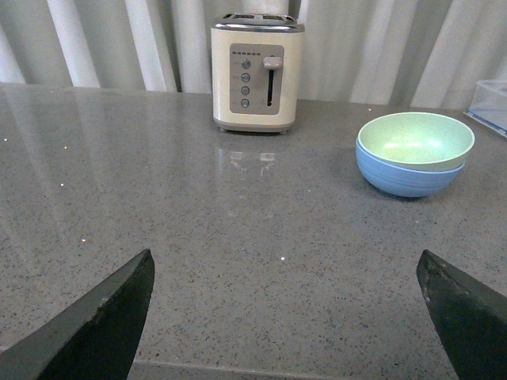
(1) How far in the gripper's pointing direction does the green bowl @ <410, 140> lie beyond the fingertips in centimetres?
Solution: 36 cm
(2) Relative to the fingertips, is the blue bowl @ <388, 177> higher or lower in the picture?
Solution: higher
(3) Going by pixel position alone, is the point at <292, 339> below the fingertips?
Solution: yes
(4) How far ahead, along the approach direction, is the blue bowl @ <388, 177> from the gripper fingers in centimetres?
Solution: 26 cm
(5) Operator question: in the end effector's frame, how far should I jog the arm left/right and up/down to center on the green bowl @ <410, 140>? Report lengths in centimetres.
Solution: 22 cm right, 9 cm down
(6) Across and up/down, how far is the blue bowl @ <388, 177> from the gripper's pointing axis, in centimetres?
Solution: 16 cm right, 10 cm down
